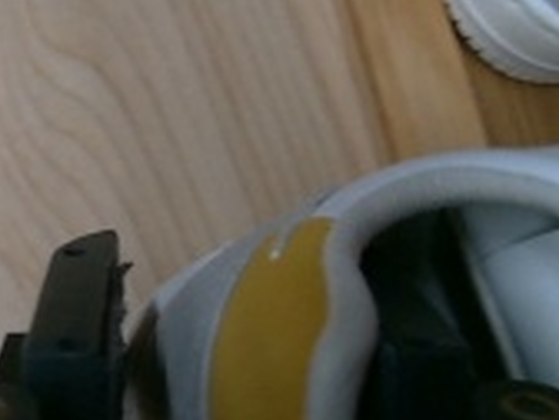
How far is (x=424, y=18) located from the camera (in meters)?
0.166

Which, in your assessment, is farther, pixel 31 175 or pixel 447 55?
pixel 447 55

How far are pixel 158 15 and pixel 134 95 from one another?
0.063 ft

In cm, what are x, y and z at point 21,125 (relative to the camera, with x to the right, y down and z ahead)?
(-5.3, -1.8, 14.3)

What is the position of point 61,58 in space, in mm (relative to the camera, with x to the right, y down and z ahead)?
(-46, -32, 149)

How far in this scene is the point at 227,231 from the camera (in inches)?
5.99

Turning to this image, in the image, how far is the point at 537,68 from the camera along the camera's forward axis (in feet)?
0.553

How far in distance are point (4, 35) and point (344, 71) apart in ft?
0.245

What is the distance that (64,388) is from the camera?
2.75 inches

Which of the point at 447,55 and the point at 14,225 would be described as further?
the point at 447,55

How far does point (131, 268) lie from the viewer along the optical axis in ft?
0.471

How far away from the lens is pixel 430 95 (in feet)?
0.535

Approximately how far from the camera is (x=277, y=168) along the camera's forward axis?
0.159 metres

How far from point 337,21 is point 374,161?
3.3 centimetres

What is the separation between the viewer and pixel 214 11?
0.162 m

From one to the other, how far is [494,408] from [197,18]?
114 millimetres
